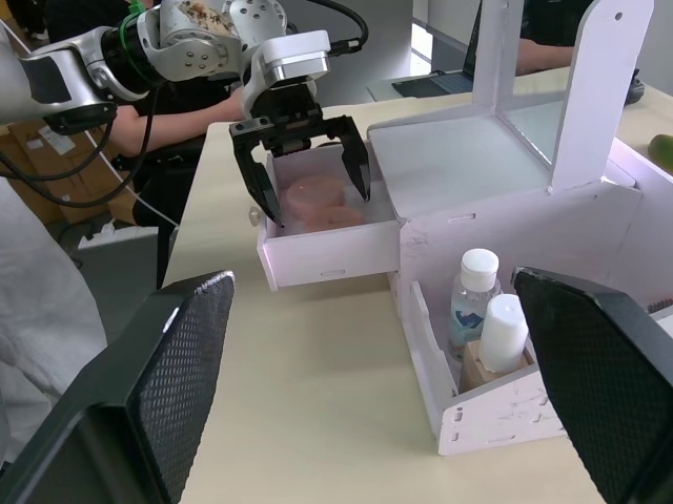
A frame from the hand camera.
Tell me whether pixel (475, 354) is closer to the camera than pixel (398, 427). yes
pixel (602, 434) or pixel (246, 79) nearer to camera pixel (602, 434)
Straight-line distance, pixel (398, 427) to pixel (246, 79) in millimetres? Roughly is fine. ~297 mm
